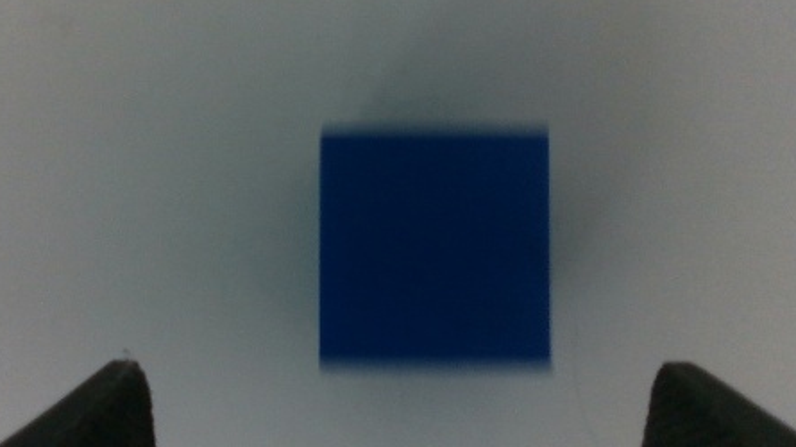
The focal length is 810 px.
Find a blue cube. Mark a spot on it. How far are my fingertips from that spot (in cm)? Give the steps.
Where the fingertips would meet: at (397, 424), depth ≈ 11.9 cm
Blue cube: at (433, 249), depth ≈ 17.2 cm
Ahead = object depth - fingertip depth = 17.2 - 11.9 = 5.3 cm
Right of the fingertips ≈ 1.1 cm
Down from the fingertips ≈ -2.3 cm
Total distance = sqrt(ahead^2 + right^2 + down^2) = sqrt(5.3^2 + 1.1^2 + (-2.3)^2) = 5.9 cm
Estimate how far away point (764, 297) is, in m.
0.223
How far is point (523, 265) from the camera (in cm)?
17.2
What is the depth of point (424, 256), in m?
0.172
